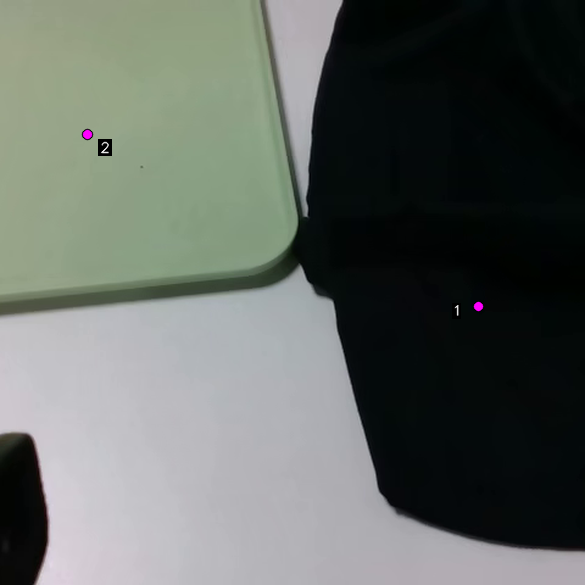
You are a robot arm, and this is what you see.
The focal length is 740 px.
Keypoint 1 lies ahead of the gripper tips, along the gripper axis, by 269mm.
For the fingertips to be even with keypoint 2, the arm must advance 355mm.
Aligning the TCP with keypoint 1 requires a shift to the right.
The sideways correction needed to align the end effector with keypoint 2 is 140mm to the left.
